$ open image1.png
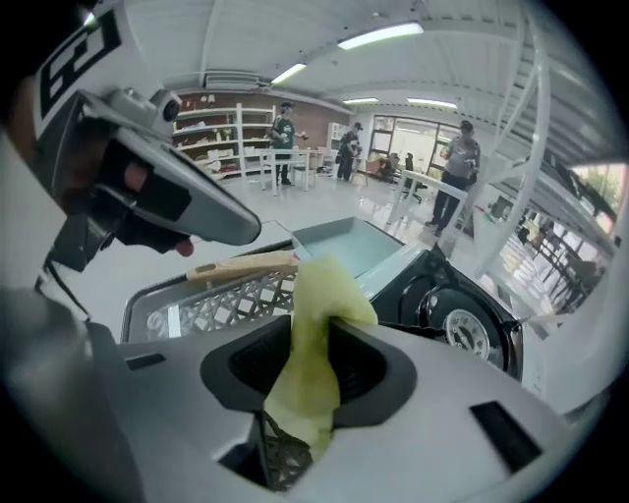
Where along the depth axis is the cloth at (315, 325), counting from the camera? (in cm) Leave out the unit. 10.4
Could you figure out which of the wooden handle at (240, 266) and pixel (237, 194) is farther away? pixel (237, 194)
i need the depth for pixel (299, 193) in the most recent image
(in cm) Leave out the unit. 271.0
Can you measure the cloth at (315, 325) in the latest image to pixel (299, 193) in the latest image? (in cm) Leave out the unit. 281.9
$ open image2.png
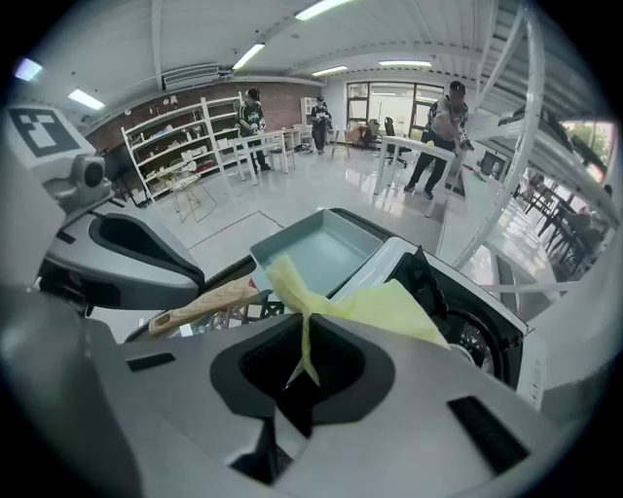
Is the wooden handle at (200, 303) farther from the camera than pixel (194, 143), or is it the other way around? pixel (194, 143)
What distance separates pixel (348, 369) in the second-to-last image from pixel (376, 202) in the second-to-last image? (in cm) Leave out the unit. 303.8
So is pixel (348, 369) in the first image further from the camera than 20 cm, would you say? No
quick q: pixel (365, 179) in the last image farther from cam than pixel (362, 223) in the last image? Yes
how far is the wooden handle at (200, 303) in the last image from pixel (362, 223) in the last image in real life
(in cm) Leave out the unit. 37.0
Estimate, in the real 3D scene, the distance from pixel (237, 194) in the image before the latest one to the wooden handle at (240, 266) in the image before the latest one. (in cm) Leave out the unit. 285.5
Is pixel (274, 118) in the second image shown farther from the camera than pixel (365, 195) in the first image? Yes
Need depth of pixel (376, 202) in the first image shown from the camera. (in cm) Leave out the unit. 268.8
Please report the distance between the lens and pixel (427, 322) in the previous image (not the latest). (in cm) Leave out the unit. 11.1
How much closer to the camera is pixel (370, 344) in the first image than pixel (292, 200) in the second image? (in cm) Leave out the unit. 177.1
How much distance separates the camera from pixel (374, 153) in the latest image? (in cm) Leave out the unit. 364.8
